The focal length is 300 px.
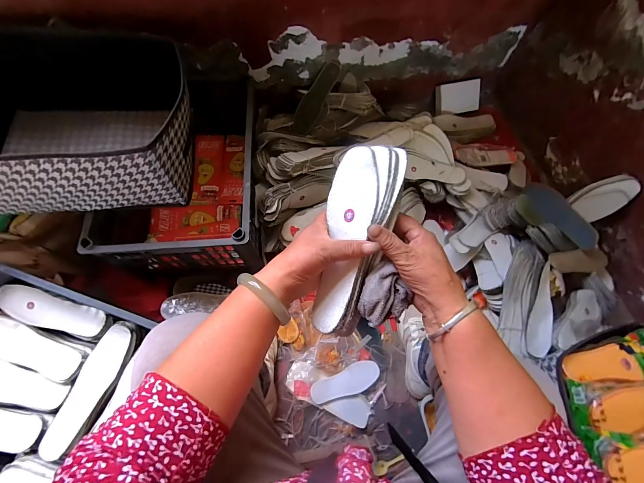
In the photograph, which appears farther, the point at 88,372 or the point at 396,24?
the point at 396,24

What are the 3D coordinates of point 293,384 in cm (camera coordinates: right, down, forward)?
(-7.0, 34.8, 72.4)

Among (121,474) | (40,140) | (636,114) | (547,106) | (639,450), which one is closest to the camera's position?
(121,474)

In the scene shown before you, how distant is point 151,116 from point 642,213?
128.7cm

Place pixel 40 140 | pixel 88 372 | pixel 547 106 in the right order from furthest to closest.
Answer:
pixel 547 106, pixel 40 140, pixel 88 372

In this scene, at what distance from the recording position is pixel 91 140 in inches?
27.16

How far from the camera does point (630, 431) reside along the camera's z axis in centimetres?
46.2

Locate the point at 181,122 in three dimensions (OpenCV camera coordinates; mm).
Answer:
(-262, -222, 553)

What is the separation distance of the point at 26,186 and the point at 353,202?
0.57 m

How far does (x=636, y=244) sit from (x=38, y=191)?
1380 mm

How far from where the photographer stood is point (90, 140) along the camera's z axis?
68.9cm

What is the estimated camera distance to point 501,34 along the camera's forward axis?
96.5 centimetres

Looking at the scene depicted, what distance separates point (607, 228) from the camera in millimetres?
867

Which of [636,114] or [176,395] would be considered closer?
[176,395]

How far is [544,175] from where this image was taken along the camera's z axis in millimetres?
1034

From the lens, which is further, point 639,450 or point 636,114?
point 636,114

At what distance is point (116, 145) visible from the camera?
0.69m

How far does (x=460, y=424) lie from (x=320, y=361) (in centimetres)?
49.1

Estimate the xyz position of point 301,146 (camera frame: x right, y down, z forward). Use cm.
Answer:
(-5.7, -26.6, 83.5)

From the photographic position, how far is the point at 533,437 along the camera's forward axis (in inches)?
10.05

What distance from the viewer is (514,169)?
3.129ft

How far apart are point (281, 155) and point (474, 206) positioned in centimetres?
57.0

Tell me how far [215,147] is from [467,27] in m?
0.86
